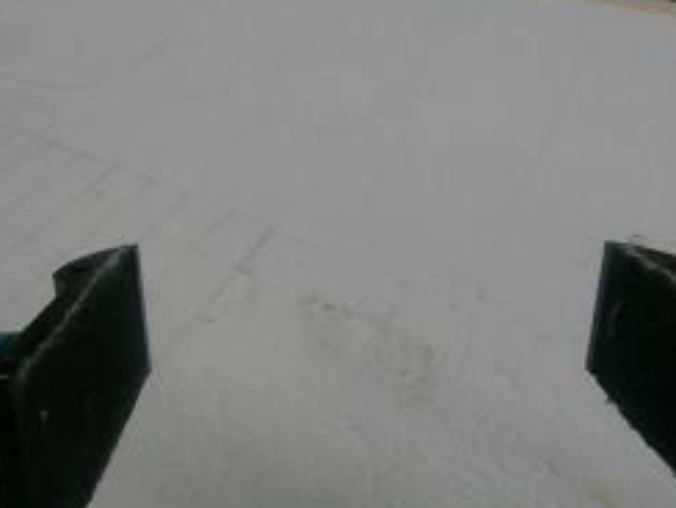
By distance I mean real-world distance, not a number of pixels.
> Work out how far point (321, 481) is from point (354, 269). No need to be exact.
The distance separating point (321, 481) and point (354, 269) is roughly 0.08 metres.
> Work out how far point (189, 178) is from point (409, 75). No need to be exact.
The distance separating point (189, 178) and point (409, 75) is roughly 0.13 metres.
> Work out how far point (332, 501) is from point (117, 294). No need to be exact.
The distance separating point (332, 501) and point (117, 294) is roughly 0.09 metres.
> Of point (189, 178) and point (117, 294), which sits deeper in the scene?
Between point (117, 294) and point (189, 178), the one that lies farther from the camera is point (189, 178).
> Tell me: point (321, 481) or point (354, 269), which is nearer the camera?
Comparing point (321, 481) with point (354, 269), the nearer to the camera is point (321, 481).
> Tell me the distance from the camera to point (191, 144). No need to be exact.
Measured from the camera, point (191, 144) is 0.26 metres away.
> quick q: point (409, 75) under 0.2 metres from the cam?
No.
